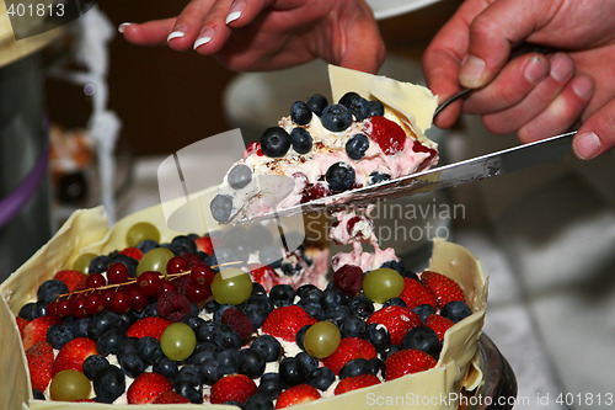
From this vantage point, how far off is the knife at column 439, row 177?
About 58.0 centimeters.
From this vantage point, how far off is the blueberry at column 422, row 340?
About 54.0 centimeters.
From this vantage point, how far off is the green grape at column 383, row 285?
About 57.7 centimeters.
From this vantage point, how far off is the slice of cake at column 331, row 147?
About 58.2 centimeters.
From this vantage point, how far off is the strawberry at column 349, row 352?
About 53.6 centimeters.
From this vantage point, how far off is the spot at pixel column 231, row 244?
About 60.5 centimeters.
